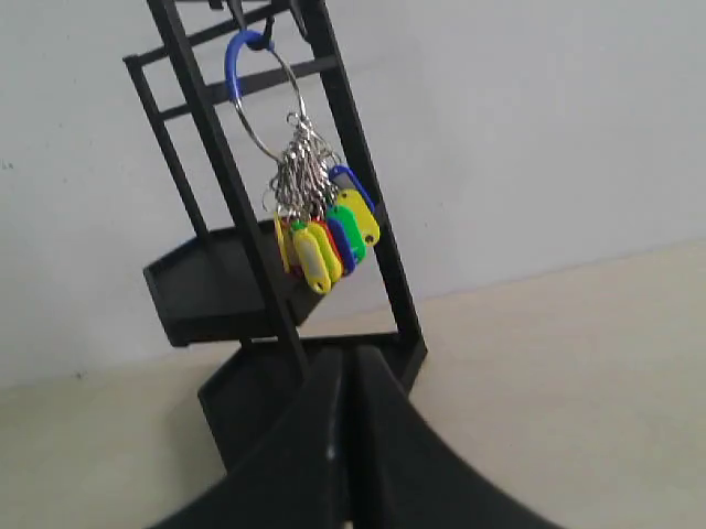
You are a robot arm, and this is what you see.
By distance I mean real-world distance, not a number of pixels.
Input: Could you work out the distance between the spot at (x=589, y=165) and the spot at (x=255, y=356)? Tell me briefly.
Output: The distance is about 45.0cm.
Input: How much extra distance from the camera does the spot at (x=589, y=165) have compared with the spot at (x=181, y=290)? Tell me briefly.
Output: The spot at (x=589, y=165) is 18.3cm farther back.
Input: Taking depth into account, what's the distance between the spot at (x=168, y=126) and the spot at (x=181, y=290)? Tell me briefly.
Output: I get 29.3cm.
